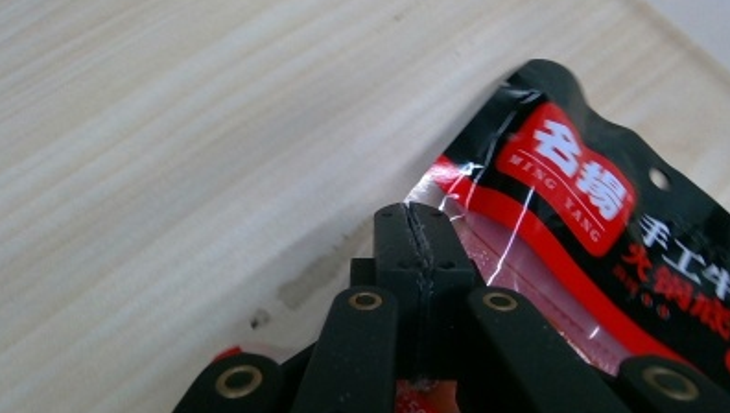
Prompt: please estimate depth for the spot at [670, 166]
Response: 133 millimeters

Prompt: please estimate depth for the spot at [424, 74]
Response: 144 millimeters

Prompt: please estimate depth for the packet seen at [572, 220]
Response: 99 millimeters

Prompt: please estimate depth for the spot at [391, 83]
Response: 144 millimeters

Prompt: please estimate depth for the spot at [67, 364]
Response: 119 millimeters

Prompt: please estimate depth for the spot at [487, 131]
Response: 111 millimeters

